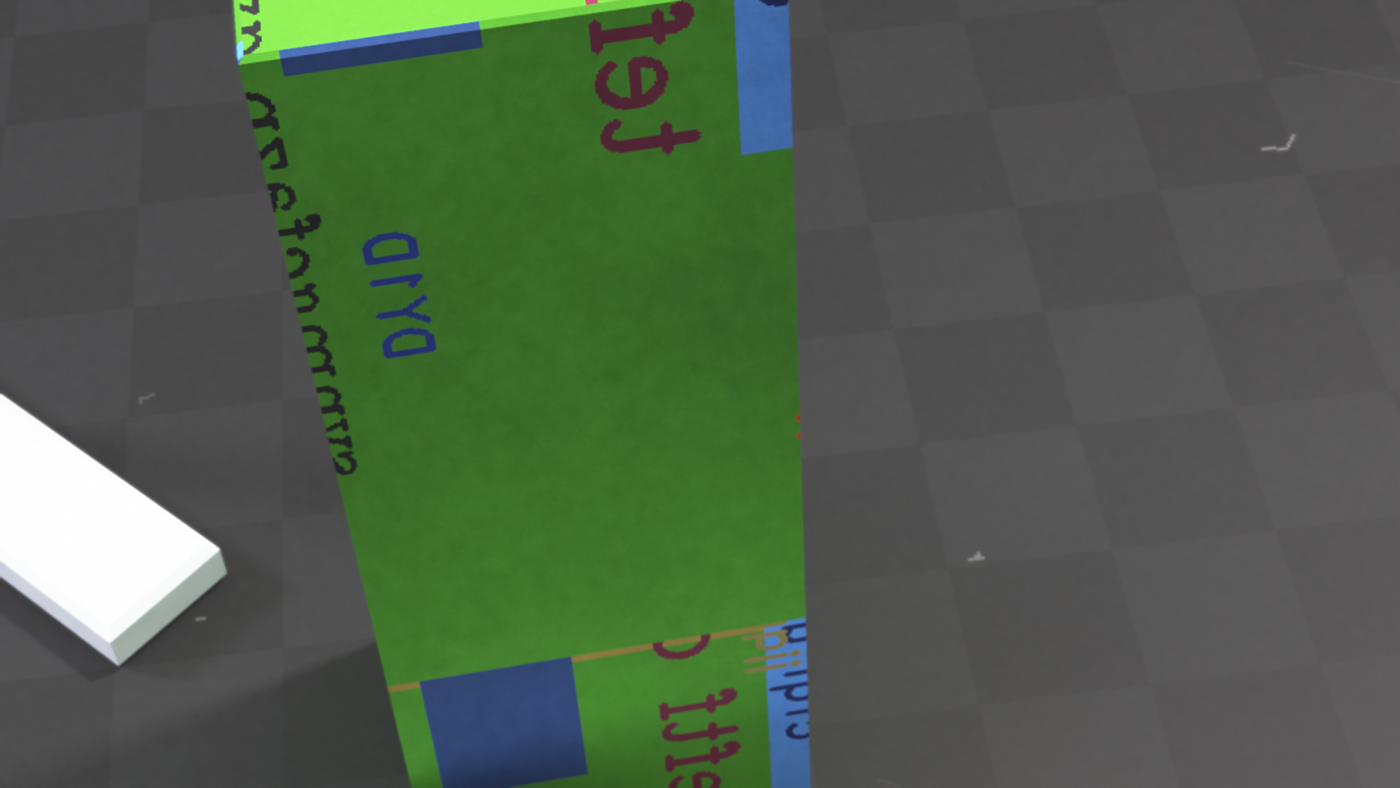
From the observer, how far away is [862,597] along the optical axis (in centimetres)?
51.9

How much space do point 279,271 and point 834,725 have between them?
181mm

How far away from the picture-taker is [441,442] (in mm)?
383

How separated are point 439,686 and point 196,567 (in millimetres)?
111

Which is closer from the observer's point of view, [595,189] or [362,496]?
[595,189]

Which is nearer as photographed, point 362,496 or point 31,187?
point 362,496

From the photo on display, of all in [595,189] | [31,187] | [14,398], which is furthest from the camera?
[31,187]

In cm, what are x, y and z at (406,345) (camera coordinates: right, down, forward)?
(-4.2, -0.7, 36.6)

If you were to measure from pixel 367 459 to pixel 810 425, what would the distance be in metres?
0.18

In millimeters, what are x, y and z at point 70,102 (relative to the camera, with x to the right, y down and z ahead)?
(-157, -73, 634)

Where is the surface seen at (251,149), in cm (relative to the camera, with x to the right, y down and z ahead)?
(-10.9, -6.0, 61.9)

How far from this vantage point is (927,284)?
0.58 metres

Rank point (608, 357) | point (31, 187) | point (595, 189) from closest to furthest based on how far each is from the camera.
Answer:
1. point (595, 189)
2. point (608, 357)
3. point (31, 187)

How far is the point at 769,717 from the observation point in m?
0.45

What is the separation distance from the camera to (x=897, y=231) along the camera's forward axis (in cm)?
59.0

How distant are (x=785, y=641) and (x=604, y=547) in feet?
0.14

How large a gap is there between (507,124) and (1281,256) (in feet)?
0.94

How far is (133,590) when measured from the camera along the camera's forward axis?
51.4 centimetres

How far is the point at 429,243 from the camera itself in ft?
1.16

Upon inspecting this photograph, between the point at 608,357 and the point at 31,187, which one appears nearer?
the point at 608,357

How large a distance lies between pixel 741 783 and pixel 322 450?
13.9 centimetres

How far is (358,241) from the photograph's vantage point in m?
0.35

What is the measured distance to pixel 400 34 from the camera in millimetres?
325
